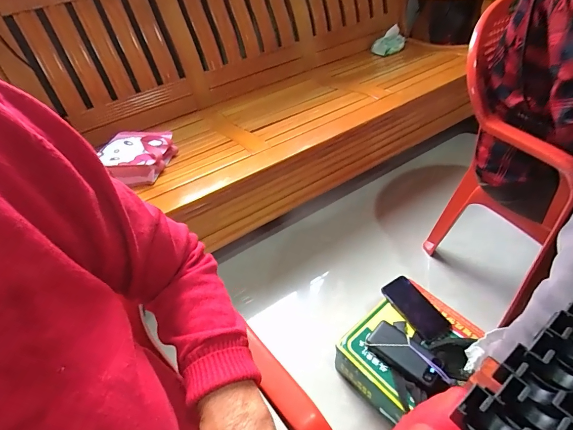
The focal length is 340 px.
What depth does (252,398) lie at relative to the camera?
0.265 meters

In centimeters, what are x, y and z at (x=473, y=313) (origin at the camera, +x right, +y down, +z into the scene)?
(52.2, 27.5, 94.8)

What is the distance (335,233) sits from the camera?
1224 mm

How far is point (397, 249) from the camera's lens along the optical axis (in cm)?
115.1

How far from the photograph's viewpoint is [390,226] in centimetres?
121.4

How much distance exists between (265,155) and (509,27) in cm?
64.1

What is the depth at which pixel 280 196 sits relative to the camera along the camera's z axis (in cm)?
109.2

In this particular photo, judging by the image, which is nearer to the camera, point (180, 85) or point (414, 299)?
point (414, 299)

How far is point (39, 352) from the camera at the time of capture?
159mm

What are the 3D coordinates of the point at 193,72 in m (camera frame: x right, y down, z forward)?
(-0.370, -0.569, 1.357)

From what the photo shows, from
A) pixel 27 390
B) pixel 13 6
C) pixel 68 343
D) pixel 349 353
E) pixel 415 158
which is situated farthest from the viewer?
pixel 415 158

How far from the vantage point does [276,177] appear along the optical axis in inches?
40.85

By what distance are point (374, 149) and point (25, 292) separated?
45.90 inches

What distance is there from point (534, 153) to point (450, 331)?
426mm

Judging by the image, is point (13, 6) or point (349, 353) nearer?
point (349, 353)

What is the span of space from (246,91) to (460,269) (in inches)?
42.36

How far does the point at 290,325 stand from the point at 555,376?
3.223 ft

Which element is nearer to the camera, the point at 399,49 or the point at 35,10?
the point at 35,10

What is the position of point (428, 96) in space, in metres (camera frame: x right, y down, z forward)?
(0.516, -0.429, 1.233)

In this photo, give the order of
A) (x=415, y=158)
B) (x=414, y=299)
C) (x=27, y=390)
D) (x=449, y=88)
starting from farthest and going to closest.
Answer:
(x=415, y=158), (x=449, y=88), (x=414, y=299), (x=27, y=390)

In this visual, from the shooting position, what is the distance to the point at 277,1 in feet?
4.894

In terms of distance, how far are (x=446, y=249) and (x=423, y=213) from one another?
0.151 m

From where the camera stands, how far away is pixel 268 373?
0.373 m
